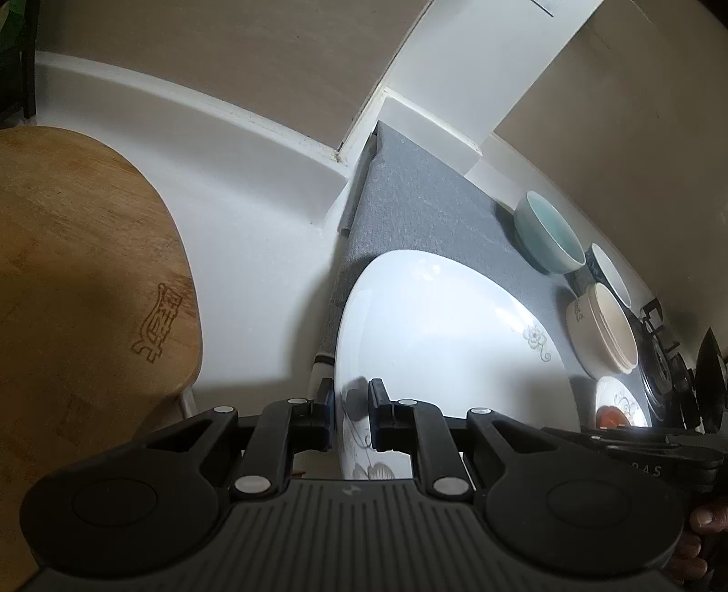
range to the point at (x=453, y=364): 208 mm.
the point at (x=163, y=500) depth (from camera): 48 mm.
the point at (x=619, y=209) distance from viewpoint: 523 mm.
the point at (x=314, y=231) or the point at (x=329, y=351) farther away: The point at (x=314, y=231).
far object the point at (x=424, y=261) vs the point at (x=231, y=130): The point at (x=424, y=261).
